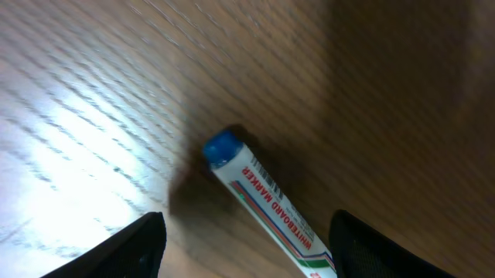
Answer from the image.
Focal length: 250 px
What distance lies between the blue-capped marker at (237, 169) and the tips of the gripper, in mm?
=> Approximately 25 mm.
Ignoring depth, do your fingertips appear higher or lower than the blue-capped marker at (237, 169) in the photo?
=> Lower.
